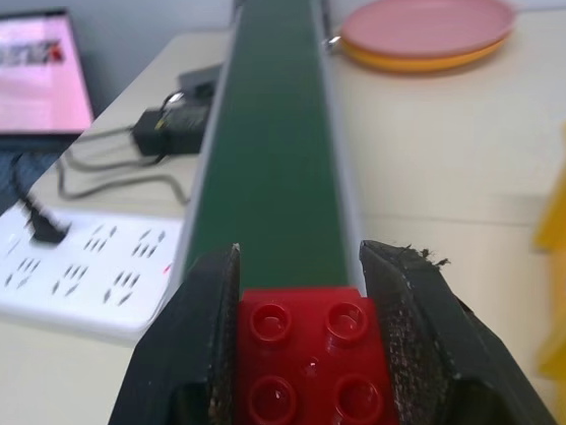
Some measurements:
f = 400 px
Q1. What is the distance between the camera and the point at (244, 90) (cm)? Leave out the unit.
A1. 35.0

Q2. What is the distance between the camera and the point at (465, 405) (cm)? Leave out the unit.
A2. 6.1

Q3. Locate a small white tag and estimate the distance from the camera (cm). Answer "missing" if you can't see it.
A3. missing

Q4. What's the camera's distance to the block at (314, 367) (cm)? Leave out the unit. Answer "missing" if you can't see it.
A4. 7.8

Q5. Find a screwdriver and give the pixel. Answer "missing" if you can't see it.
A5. missing

